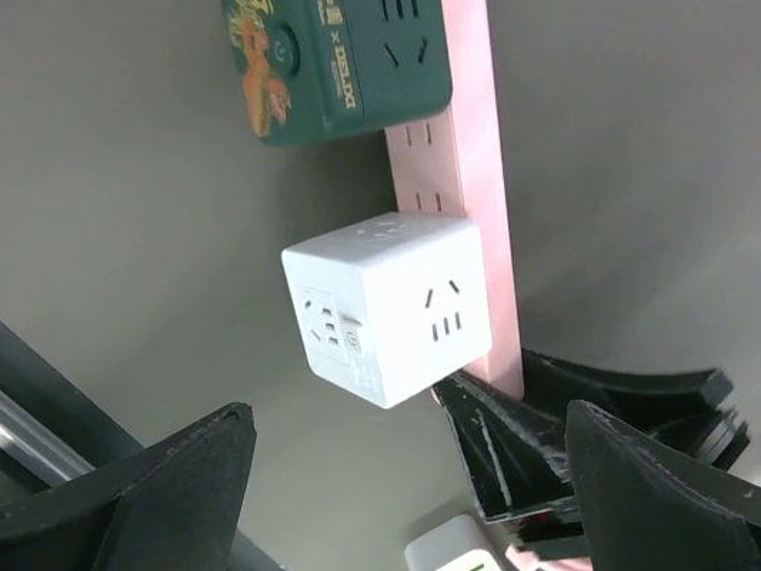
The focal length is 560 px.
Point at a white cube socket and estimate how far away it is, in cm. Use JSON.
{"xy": [389, 289], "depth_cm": 20.3}
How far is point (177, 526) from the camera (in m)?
0.102
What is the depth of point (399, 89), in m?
0.190
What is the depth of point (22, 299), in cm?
25.1
